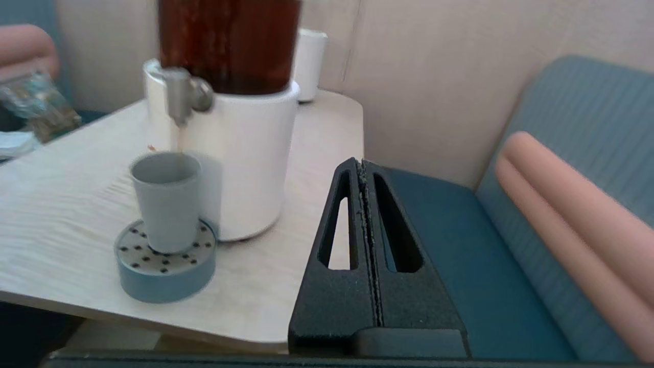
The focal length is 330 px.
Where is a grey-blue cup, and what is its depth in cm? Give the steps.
Position in the image: (164, 171)
Endpoints: (161, 152), (185, 250)
Apparent size = sqrt((185 - 161)^2 + (250 - 152)^2) = 101 px
Physical size ≈ 12.7 cm
Depth = focal length * physical size / apparent size = 330 * 12.7 / 101 = 41.5 cm
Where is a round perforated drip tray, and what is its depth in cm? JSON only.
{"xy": [162, 277], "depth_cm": 38.5}
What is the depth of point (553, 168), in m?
1.03
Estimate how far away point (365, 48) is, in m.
1.32
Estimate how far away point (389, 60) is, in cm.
133.5
